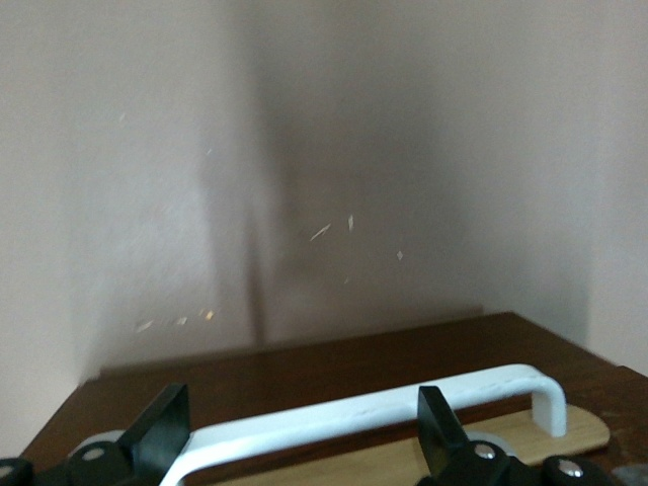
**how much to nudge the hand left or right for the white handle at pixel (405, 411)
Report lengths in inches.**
right by 1.7 inches

